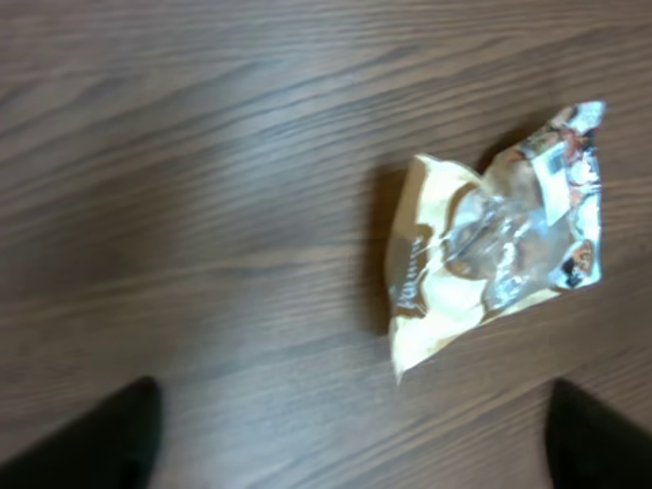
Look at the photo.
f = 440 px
Q: Distance of point (406, 152) from the lens? Reply in plain English.
A: About 0.309 m.
Q: What's the depth to point (60, 402)? Reply in plain English.
A: About 0.294 m.
Q: Point (404, 276) nearer to the lens than point (601, 368)?
A: Yes
Q: What depth would a depth sensor at the camera report for point (503, 190)? Reply in plain English.
A: I'd estimate 0.294 m.
Q: What's the distance to point (348, 170) from the camera position? Reply in plain English.
A: Roughly 0.303 m from the viewpoint.
